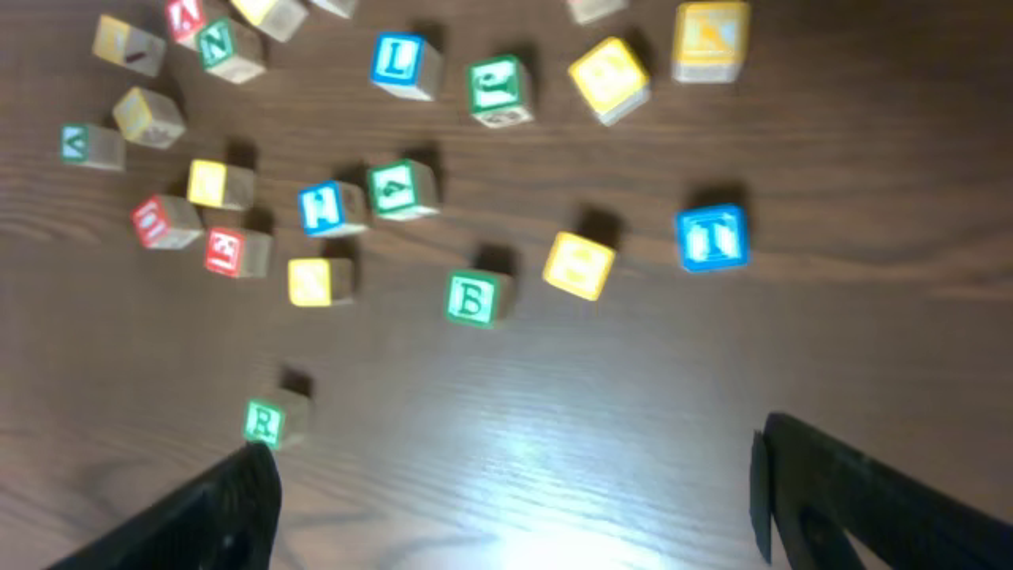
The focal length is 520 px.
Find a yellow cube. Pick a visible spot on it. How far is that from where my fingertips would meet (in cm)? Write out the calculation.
Where the fingertips would meet: at (500, 471), depth ≈ 9.5 cm
Yellow cube: at (578, 263), depth ≈ 28.4 cm
Ahead = object depth - fingertip depth = 28.4 - 9.5 = 18.9 cm
Right of the fingertips ≈ 4.3 cm
Down from the fingertips ≈ -4.5 cm
Straight-line distance = √(ahead² + right² + down²) = √(18.9² + 4.3² + (-4.5)²) = 19.9 cm
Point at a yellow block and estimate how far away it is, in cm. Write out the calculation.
Position in the image: (607, 72)
Opposite edges: (582, 93), (634, 57)
Span in pixels = √((634 - 582)² + (93 - 57)²) = 63 px
Real span ≈ 3.2 cm
Distance from the camera = focal length · real span / span in pixels = 520 · 3.2 / 63 = 26.4 cm
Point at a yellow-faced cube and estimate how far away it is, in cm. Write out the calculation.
Position in the image: (318, 276)
Opposite edges: (290, 282), (352, 282)
Span in pixels = 352 - 290 = 62 px
Real span ≈ 4.0 cm
Distance from the camera = focal length · real span / span in pixels = 520 · 4.0 / 62 = 33.5 cm
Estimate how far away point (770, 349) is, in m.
0.283
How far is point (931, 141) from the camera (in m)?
0.256
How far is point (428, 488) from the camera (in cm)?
35.2
